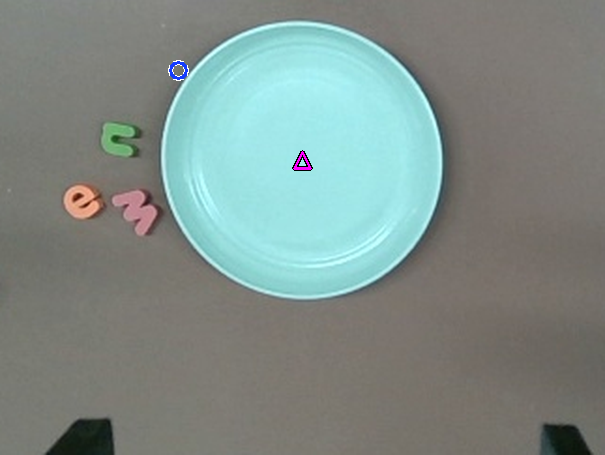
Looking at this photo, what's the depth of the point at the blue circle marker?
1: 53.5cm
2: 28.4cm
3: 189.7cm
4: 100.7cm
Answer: 1
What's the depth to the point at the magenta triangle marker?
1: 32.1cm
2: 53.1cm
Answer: 2
